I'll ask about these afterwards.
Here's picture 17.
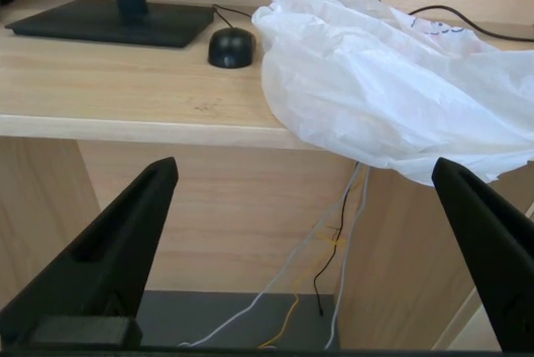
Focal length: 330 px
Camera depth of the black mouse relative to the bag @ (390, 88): farther.
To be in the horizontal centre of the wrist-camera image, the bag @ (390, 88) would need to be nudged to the left.
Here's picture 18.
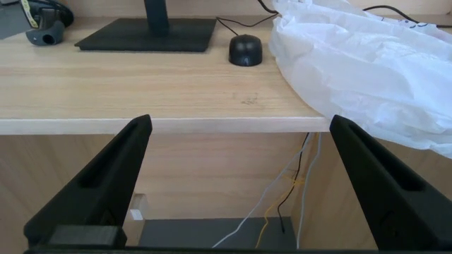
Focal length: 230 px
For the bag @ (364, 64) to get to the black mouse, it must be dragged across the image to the left.
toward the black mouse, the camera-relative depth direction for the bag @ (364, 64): farther
